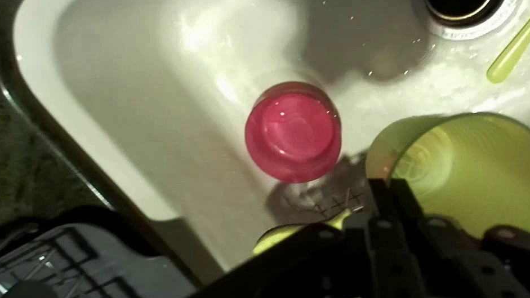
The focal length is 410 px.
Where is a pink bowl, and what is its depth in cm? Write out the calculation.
Location: (296, 131)
Opposite edges: (293, 81), (293, 183)
Size in pixels = 183 - 81 = 102 px
Actual size ≈ 13.0 cm
Distance = focal length * actual size / size in pixels = 410 * 13.0 / 102 = 52.3 cm
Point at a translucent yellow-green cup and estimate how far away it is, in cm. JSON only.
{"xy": [486, 181], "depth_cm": 22.3}
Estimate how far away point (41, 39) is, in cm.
34.6
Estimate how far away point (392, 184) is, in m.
0.16
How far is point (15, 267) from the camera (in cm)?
37.5
